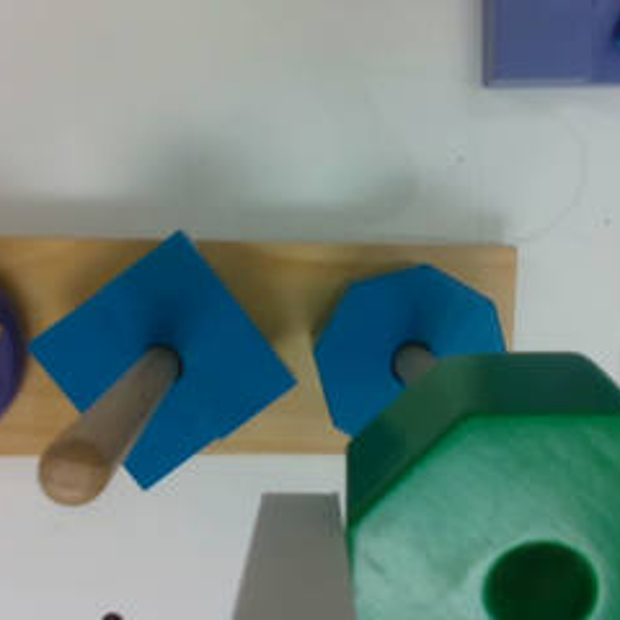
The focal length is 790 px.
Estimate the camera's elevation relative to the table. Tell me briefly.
The camera is at 33.6 cm.

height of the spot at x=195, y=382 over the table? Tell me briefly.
It's 5.6 cm up.

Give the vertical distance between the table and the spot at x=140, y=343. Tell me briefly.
Its height is 5.6 cm.

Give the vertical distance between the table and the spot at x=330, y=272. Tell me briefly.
It's 1.9 cm up.

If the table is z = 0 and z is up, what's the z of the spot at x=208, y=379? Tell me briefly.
It's 5.7 cm up.

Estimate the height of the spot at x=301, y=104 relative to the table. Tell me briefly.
Its height is 0.0 cm.

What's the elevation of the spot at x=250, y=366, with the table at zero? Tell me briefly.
It's 5.7 cm up.

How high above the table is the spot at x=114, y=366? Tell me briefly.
It's 5.4 cm up.

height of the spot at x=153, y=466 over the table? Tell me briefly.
Its height is 4.9 cm.

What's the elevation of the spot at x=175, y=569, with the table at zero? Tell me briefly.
Its height is 0.0 cm.

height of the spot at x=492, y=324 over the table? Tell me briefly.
It's 4.7 cm up.

